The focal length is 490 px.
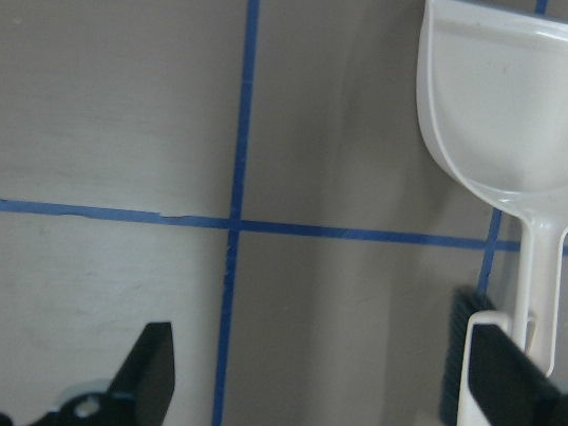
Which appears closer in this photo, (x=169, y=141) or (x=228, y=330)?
(x=169, y=141)

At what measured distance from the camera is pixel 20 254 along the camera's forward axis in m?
0.396

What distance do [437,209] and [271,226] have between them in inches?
5.93

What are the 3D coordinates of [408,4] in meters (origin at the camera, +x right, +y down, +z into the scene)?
(0.097, -0.163, 0.382)

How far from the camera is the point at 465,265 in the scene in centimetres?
44.9

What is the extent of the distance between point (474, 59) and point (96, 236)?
33.9 centimetres

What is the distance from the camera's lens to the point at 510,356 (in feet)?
0.393

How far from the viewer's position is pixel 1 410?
429 mm

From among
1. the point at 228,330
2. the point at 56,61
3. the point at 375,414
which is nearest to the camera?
the point at 56,61

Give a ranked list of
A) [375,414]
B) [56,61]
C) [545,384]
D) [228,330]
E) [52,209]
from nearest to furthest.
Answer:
[545,384] < [56,61] < [52,209] < [228,330] < [375,414]

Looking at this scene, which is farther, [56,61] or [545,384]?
[56,61]

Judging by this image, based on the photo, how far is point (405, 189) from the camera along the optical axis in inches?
16.89

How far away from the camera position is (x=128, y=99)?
1.229ft

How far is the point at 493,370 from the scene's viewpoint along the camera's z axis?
12.6cm

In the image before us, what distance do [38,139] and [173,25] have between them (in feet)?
0.444

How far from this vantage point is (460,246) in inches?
17.39

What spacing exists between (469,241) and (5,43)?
411mm

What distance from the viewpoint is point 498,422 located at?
4.80 inches

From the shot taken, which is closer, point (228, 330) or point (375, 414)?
point (228, 330)

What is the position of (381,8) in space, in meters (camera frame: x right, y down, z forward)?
(0.076, -0.159, 0.380)

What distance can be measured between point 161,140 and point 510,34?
292mm

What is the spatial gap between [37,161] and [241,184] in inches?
6.26

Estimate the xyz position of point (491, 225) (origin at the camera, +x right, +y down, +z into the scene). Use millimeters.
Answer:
(189, 12, 446)
